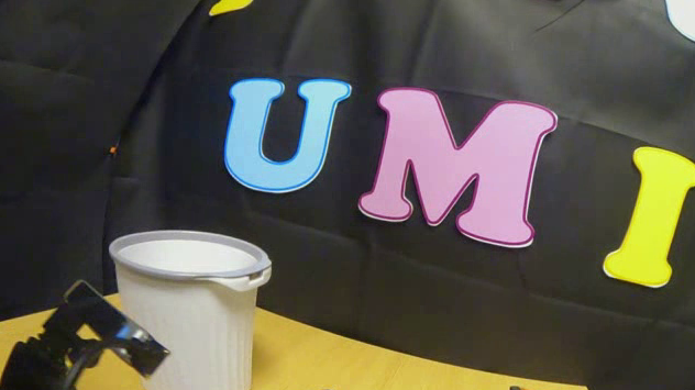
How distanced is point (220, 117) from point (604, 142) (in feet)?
2.634

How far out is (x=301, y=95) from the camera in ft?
2.322

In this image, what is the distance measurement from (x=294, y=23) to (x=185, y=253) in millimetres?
615

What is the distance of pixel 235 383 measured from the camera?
0.378 meters

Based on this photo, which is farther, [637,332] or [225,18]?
[225,18]

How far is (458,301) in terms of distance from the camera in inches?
22.76

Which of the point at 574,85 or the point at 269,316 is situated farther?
the point at 269,316

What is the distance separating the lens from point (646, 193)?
1.458ft

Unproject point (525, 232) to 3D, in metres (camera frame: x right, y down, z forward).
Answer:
(0.294, 0.066, 0.527)

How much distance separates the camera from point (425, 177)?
1.942 ft

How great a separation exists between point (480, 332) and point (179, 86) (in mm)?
1003

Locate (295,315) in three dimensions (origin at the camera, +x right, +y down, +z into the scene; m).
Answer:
(-0.121, 0.287, 0.708)

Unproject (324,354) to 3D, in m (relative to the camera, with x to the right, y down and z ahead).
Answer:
(-0.053, 0.323, 0.579)

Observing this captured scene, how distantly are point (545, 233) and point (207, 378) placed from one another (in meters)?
0.566

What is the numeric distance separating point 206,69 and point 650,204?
41.34 inches

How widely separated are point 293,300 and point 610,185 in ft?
2.197

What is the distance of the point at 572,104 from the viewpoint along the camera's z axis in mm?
506

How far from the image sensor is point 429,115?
595 mm

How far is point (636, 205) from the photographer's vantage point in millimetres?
452

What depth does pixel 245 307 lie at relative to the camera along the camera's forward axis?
0.381 m
